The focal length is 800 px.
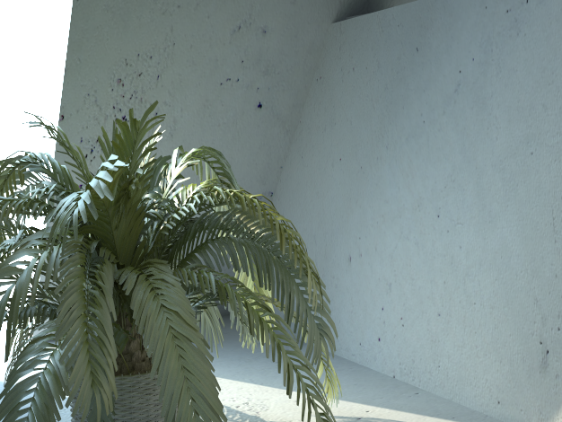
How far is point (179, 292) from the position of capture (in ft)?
5.37

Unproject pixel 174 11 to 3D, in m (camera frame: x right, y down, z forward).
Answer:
(-0.34, -0.65, 2.59)

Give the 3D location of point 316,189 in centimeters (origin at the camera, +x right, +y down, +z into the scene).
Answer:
(14, -8, 305)

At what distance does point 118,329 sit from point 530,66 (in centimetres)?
123

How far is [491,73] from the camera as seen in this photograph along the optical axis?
86.4 inches

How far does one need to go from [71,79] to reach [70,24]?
20 cm

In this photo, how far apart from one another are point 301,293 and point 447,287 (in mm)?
711

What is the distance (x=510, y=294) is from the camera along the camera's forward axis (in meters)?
2.18

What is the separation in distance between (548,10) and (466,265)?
752mm

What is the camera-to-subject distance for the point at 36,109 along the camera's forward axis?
2.96m

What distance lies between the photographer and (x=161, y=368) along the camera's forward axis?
154 cm

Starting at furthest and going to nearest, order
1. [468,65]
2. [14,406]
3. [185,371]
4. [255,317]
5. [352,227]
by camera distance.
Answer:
[352,227] > [468,65] > [255,317] > [185,371] > [14,406]

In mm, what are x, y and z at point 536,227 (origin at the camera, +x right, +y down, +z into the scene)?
(671, 44, 2085)

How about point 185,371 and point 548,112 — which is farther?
point 548,112

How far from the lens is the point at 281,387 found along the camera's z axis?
2.62 metres

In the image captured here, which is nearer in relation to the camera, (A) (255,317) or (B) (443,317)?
(A) (255,317)

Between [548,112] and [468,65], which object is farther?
[468,65]

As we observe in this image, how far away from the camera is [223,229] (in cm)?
188

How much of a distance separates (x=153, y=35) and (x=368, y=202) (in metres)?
0.91

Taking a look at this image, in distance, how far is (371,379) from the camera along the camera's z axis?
268 cm

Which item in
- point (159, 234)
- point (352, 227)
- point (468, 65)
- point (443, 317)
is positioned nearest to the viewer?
point (159, 234)

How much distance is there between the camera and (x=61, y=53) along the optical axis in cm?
258

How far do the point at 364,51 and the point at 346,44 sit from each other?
0.38 feet
